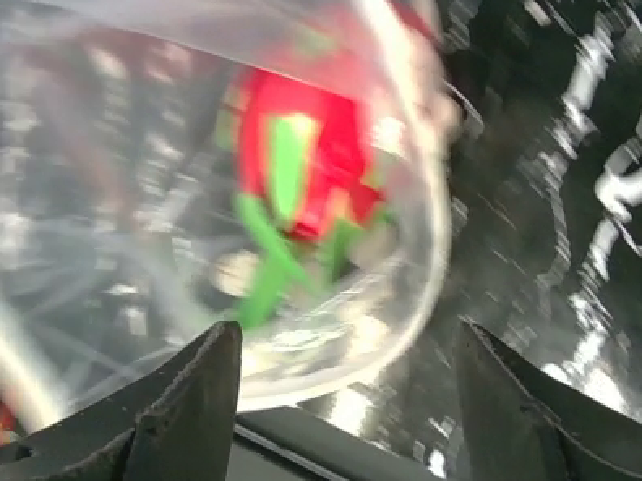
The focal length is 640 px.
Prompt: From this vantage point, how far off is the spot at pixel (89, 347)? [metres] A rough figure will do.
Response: 0.47

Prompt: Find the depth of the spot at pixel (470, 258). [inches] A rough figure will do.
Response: 13

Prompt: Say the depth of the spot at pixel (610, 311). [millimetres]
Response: 311

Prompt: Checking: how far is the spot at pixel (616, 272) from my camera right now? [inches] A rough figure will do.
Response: 12

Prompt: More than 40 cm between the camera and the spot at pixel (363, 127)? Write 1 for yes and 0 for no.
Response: 0

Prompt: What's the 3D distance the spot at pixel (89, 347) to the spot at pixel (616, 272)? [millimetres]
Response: 360

